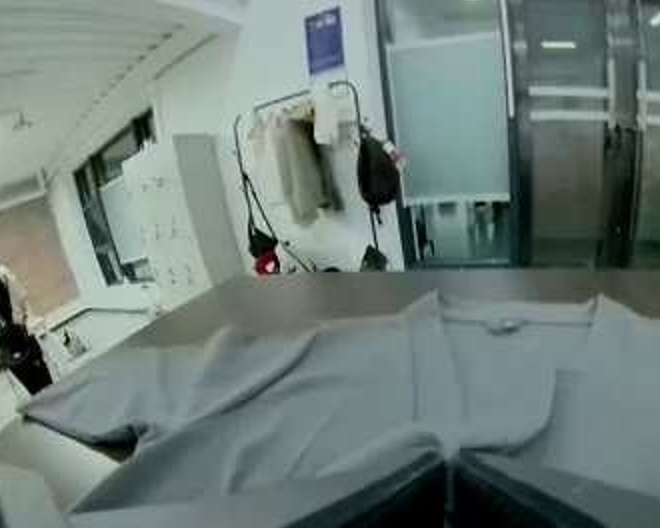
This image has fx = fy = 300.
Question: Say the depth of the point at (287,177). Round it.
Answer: Around 6ft.

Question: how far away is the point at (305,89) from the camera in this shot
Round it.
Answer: Close to 7ft.

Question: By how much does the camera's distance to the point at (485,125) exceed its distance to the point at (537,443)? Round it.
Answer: The point at (485,125) is farther by 6ft.

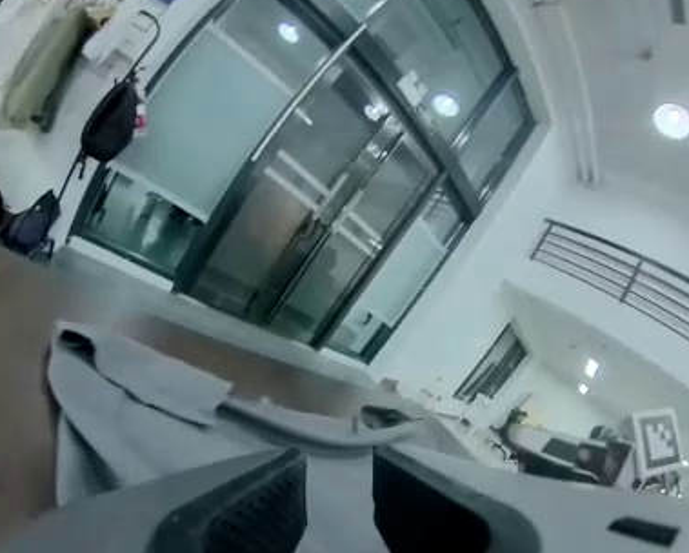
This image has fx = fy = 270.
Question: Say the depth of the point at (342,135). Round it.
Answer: Around 8ft.

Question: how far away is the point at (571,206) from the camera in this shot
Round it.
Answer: Close to 12ft.

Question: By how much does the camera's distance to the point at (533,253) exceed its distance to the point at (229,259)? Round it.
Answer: The point at (533,253) is farther by 5ft.

